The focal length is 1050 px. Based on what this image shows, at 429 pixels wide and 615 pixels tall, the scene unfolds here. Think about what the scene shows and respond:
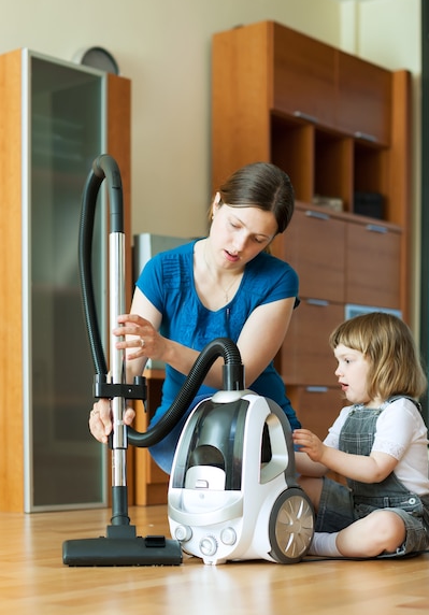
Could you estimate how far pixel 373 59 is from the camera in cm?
602

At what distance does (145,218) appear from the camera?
4770mm

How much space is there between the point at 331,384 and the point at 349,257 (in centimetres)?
67

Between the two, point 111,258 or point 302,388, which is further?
point 302,388

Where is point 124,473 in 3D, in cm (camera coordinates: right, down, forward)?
(-19, 35, 219)

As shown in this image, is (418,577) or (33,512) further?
(33,512)

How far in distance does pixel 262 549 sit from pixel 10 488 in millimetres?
1764

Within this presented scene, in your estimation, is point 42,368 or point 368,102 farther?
point 368,102

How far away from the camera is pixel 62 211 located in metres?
3.83

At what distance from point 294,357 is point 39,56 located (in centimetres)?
188

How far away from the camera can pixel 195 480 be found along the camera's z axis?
2.15 m

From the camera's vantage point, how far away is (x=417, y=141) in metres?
5.85

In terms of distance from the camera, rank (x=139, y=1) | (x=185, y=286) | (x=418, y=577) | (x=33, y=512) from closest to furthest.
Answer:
1. (x=418, y=577)
2. (x=185, y=286)
3. (x=33, y=512)
4. (x=139, y=1)

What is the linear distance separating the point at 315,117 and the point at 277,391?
2.84 metres

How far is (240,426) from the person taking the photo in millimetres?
2090

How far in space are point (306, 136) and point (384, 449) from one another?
3085mm

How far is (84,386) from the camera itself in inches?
152

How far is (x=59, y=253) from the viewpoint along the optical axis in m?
3.82

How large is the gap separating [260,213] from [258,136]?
265cm

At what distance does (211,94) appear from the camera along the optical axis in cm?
517

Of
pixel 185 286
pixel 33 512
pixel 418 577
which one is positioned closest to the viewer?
pixel 418 577

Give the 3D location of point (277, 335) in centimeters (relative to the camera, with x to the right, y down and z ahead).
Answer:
(15, 7, 248)

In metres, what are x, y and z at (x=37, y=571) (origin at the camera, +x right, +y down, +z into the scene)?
(-0.36, 0.53, 2.10)
